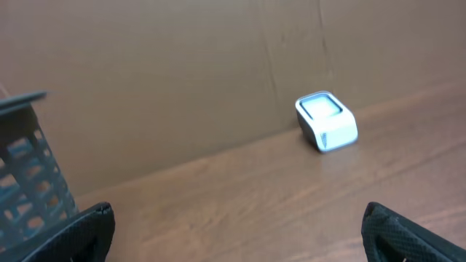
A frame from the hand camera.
[request] How far apart sideways are the gripper tips and the grey basket at pixel column 38, row 204, and in what direction? Answer in a sentence.
[reply] The lateral move that lines the hand up with the grey basket at pixel column 38, row 204 is 0.193 metres to the left.
[request] After going 0.3 metres forward, am I still short of the grey basket at pixel column 38, row 204?
[reply] No.
